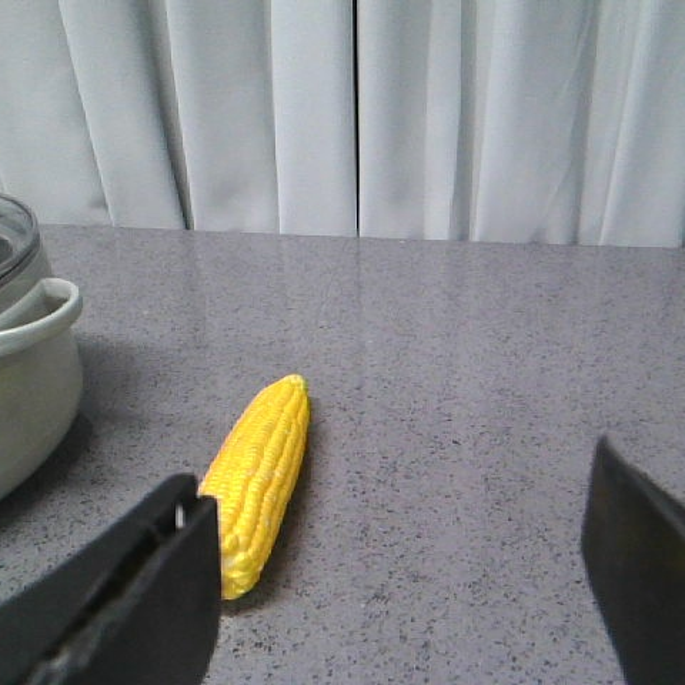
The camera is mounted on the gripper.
<question>Would you say the corn is less than 10 centimeters from the gripper's fingertips?
A. No B. Yes</question>
<answer>A</answer>
<question>Would you say the pot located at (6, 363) is less than 17 centimeters from the gripper's fingertips?
A. Yes B. No</question>
<answer>B</answer>
